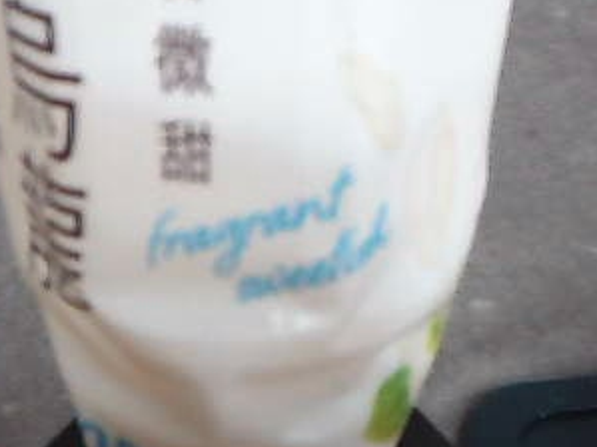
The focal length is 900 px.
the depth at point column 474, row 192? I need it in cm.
7.2
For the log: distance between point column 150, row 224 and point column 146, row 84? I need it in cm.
1.1
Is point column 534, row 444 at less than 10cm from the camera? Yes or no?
no
